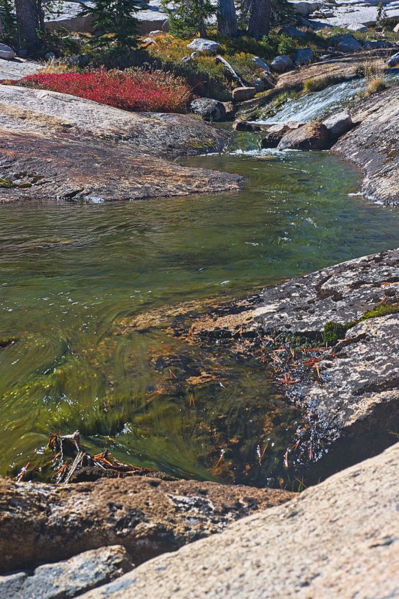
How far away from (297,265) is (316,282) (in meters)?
1.30

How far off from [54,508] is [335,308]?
3.14m

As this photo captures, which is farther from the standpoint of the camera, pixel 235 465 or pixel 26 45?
pixel 26 45

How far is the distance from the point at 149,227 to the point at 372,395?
5.62 metres

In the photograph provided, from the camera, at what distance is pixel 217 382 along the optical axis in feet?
13.0

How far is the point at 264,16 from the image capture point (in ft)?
112

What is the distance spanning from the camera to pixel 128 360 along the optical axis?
13.8 ft

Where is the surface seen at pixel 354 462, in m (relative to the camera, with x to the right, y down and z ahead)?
(1.10, 1.16, 3.42)

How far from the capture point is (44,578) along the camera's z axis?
200 cm

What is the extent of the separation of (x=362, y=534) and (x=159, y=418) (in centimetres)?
221

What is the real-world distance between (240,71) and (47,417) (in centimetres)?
2848

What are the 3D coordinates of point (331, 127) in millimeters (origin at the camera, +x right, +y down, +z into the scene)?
(4439, -5788, 16188)

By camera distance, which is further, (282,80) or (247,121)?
(282,80)

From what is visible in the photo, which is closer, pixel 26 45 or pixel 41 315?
pixel 41 315

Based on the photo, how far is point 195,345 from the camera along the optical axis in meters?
4.41

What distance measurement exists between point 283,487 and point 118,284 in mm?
3390

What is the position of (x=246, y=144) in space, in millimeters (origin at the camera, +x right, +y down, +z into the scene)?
(1655, -5450, 16953)

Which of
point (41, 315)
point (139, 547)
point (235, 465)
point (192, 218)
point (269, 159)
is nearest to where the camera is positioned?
point (139, 547)

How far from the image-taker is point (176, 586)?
5.55 ft

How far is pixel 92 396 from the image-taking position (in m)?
3.81

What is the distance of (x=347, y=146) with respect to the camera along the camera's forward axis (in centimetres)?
1481

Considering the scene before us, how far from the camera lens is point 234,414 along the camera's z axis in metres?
3.71

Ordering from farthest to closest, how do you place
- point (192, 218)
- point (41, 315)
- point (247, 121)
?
point (247, 121), point (192, 218), point (41, 315)
